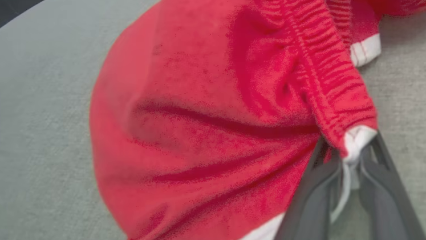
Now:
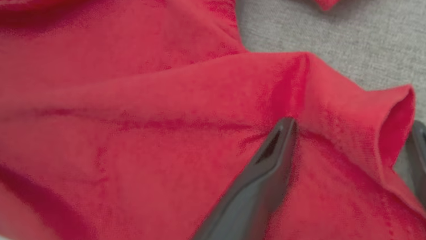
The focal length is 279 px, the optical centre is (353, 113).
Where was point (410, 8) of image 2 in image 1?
out of view
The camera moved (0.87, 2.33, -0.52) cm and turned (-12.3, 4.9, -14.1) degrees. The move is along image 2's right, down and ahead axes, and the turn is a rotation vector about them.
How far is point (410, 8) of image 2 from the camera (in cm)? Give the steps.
In image 1: out of view, so can't triangulate
Estimated depth ~ 11.9 cm
